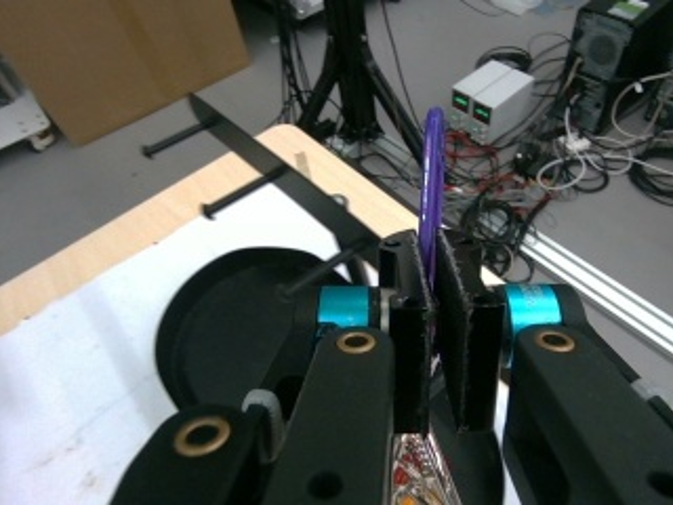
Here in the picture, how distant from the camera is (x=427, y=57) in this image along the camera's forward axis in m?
1.715

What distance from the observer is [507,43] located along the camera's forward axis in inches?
66.52

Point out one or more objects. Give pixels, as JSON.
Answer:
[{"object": "crossbar", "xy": [270, 175]}]

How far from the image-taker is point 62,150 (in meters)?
1.672

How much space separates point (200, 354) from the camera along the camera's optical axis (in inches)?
14.96

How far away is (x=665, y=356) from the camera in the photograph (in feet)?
2.918

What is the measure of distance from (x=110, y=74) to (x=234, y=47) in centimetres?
45.3

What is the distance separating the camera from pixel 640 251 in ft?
3.516

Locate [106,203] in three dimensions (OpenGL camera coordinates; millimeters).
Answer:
(-704, 152, -1469)

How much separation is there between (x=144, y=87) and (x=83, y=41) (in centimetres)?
22.9

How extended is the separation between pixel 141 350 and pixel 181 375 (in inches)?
2.09

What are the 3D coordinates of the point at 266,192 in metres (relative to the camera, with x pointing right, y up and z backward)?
(-0.072, 0.063, -0.487)

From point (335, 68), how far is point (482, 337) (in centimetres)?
132.6

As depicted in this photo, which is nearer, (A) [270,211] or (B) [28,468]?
(B) [28,468]

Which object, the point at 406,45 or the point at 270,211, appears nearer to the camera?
the point at 270,211

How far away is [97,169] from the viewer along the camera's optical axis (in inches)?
62.15

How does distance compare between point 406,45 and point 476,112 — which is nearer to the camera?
point 476,112

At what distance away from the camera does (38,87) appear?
1.510 metres
